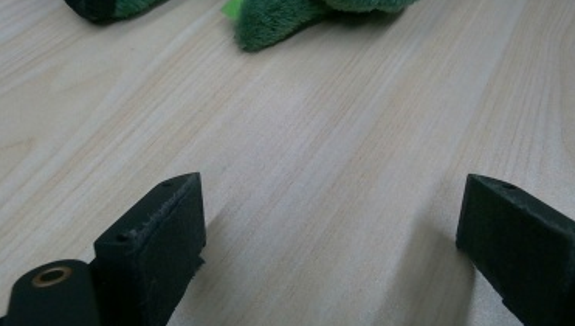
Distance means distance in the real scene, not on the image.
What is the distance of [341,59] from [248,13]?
4.2 centimetres

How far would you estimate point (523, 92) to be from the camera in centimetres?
12.9

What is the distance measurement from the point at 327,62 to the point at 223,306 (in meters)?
0.100

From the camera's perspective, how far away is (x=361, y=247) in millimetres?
102

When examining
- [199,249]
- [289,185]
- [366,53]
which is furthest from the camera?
[366,53]

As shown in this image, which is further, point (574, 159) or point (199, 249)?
point (574, 159)

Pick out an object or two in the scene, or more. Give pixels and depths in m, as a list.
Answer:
- garment [284,16]: 0.139 m

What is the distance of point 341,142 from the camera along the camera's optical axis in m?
0.121

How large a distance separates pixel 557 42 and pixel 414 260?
4.80 inches

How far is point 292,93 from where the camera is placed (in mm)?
132

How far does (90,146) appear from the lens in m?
0.124

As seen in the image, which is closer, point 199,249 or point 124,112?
point 199,249

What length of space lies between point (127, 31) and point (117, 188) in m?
0.078

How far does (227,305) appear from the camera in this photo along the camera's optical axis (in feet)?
0.313

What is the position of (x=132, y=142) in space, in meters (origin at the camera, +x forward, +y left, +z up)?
(0.124, 0.056, 0.007)

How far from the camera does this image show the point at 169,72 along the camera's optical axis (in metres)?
0.140

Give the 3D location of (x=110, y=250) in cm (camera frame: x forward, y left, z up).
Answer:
(5.5, 2.8, -1.4)

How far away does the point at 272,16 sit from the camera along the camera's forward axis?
0.137 metres
